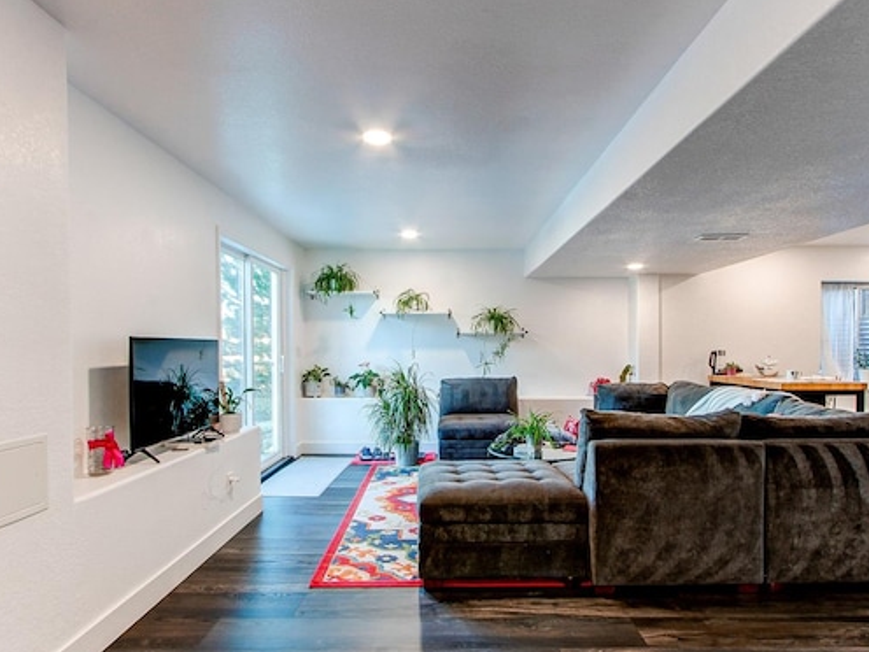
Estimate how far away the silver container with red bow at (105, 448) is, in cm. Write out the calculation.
Opposite edges: (105, 427), (105, 474)
Real span ≈ 20.7 cm
Span in the image = 474 − 427 = 47 px
Focal length ≈ 540 px
Depth = focal length × real span / span in the image = 540 × 20.7 / 47 = 237.8 cm
